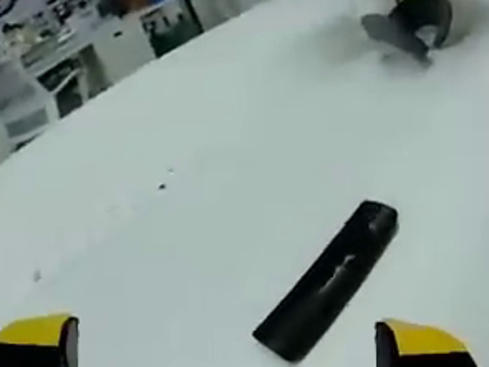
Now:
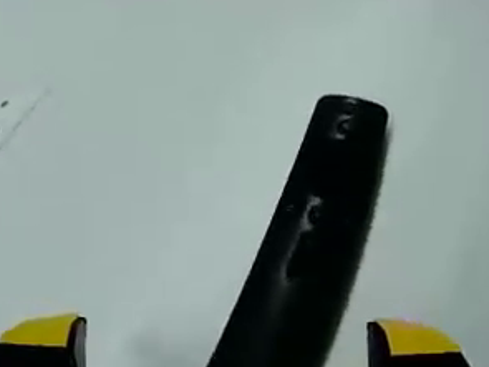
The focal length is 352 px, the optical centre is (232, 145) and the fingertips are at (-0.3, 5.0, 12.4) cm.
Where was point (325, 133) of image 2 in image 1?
[362, 221]
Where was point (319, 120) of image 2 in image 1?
[358, 214]
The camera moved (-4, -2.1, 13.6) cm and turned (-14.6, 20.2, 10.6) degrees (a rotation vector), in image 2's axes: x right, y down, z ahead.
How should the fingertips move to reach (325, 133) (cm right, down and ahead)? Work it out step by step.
Same point in image 1: (362, 221)
Lens distortion: too large to triangulate
Depth ≈ 16.1 cm
Right of the camera ≈ 4.4 cm
Down from the camera ≈ -0.6 cm
From the fingertips = (right, down, depth) - fingertips = (4.4, -0.6, 16.1) - (-0.3, 5.0, 12.4) = (4.7, -5.6, 3.7) cm
Between the fingers? no
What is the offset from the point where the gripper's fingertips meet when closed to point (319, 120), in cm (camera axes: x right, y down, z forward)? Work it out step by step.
Same point in image 1: (358, 214)
Lens distortion: too large to triangulate
Depth ≈ 16.8 cm
Right of the camera = (x - centre x) × depth / focal length = (319 - 232) × 16.8 / 352 = 4.2 cm
Down from the camera = (y - centre y) × depth / focal length = (120 - 145) × 16.8 / 352 = -1.2 cm
From the fingertips = (right, down, depth) - fingertips = (4.2, -1.2, 16.8) - (-0.3, 5.0, 12.4) = (4.5, -6.2, 4.4) cm
Between the fingers? no
